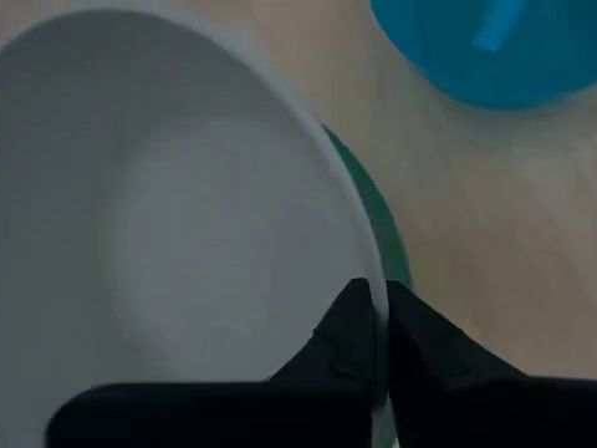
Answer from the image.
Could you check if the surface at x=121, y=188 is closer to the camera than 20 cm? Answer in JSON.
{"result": true}

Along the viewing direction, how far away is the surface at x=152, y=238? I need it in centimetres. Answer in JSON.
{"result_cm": 15.1}

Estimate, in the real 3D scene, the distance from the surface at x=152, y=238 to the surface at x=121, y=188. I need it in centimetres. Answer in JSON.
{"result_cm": 2.1}

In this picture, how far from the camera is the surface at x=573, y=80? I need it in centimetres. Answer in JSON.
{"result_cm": 14.7}

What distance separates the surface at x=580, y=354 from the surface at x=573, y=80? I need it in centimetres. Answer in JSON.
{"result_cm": 10.8}

